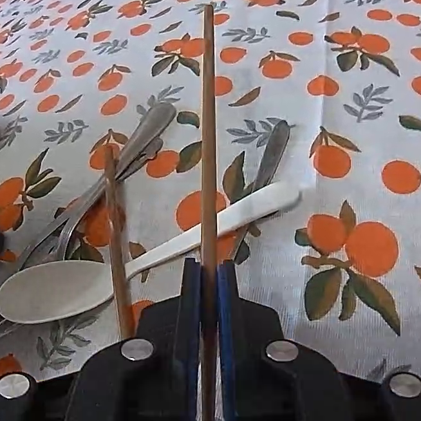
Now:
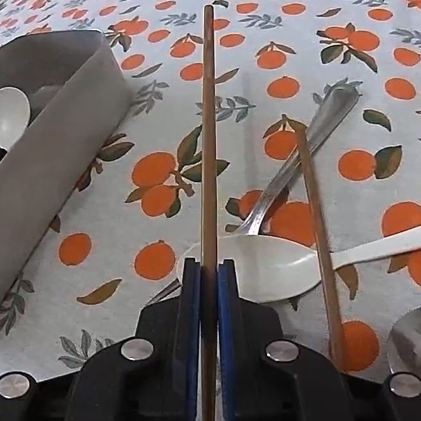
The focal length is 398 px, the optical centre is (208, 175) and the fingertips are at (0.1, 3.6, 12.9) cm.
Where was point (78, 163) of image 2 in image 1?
out of view
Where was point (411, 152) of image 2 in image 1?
[215, 143]
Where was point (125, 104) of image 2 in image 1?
out of view
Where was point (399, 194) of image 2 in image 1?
[197, 184]
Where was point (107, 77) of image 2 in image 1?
out of view
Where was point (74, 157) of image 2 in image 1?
out of view
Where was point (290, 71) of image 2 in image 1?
[122, 89]
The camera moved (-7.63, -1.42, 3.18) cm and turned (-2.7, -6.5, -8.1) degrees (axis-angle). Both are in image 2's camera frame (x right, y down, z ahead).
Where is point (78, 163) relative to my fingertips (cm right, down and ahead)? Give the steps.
Same point in image 1: out of view, so can't triangulate
Estimated depth ~ 23.5 cm
Right of the camera ~ -8.0 cm
Down from the camera ~ -0.8 cm
From the fingertips = (right, down, depth) - fingertips = (-8.0, -0.8, 23.5) - (0.1, 3.6, 12.9) = (-8.1, -4.4, 10.6) cm
Between the fingers? no
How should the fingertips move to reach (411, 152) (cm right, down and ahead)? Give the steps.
Same point in image 1: (215, 143)
Lens distortion: too large to triangulate
Estimated depth ~ 19.5 cm
Right of the camera ~ 11.0 cm
Down from the camera ~ -1.3 cm
From the fingertips = (right, down, depth) - fingertips = (11.0, -1.3, 19.5) - (0.1, 3.6, 12.9) = (10.9, -4.9, 6.6) cm
Between the fingers? no
